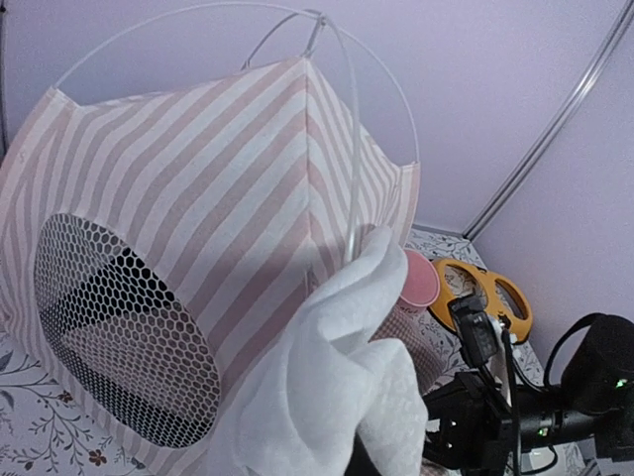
The z-distance from the camera to the spot at <216, 59> is 19 in.
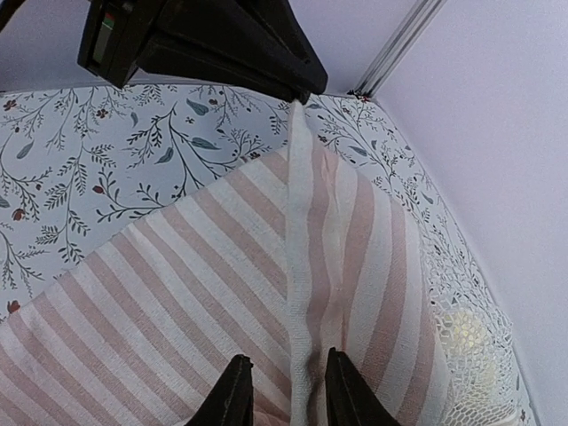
The z-distance from the camera to the spot at <59, 84> is 11 in.
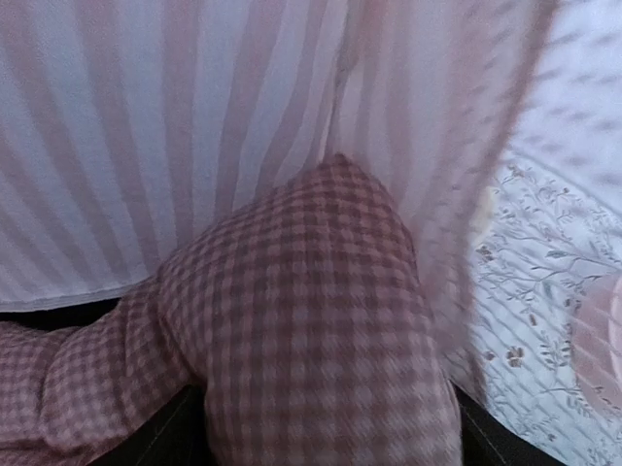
The z-distance from the camera to the spot at <449, 423> is 3 in.
